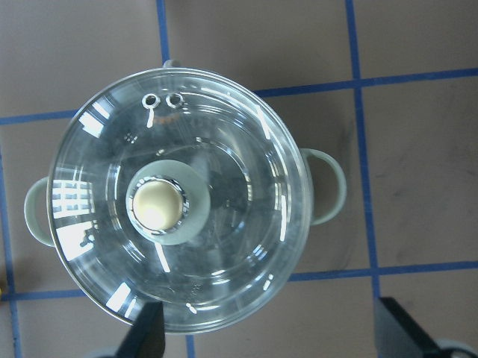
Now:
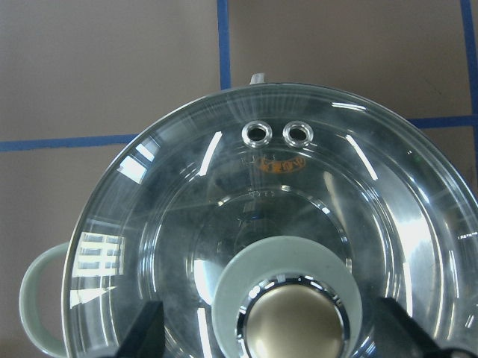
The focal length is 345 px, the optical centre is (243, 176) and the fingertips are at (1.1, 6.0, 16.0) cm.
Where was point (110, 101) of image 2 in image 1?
[83, 82]
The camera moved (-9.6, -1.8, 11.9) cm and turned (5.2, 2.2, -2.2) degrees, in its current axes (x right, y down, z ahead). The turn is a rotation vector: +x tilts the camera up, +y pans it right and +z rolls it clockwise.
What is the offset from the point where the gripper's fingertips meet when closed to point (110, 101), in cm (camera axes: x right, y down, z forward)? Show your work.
In image 1: (83, 82)
Lens distortion: small
Without the rotation = (83, 82) rotated by (-5.2, -2.2, 2.2) degrees = (73, 107)
Parallax in x = 73 - 110 = -37 px
Pixels from centre = 73 - 243 = -170 px
Depth = (focal length * move right - pixels from centre * move ahead) / parallax = (345 * (-9.6) - (-170) * 11.9) / (-37) = (-3312 - (-2023)) / (-37) = -1289 / (-37) = 34.8 cm
Right of the camera = (x - centre x) * depth / focal length = (110 - 243) * 34.8 / 345 = -13.4 cm
Down from the camera = (y - centre y) * depth / focal length = (101 - 176) * 34.8 / 345 = -7.6 cm
From the fingertips = (right, down, depth) - fingertips = (-13.4, -7.6, 34.8) - (1.1, 6.0, 16.0) = (-14.5, -13.6, 18.8) cm
Between the fingers? no
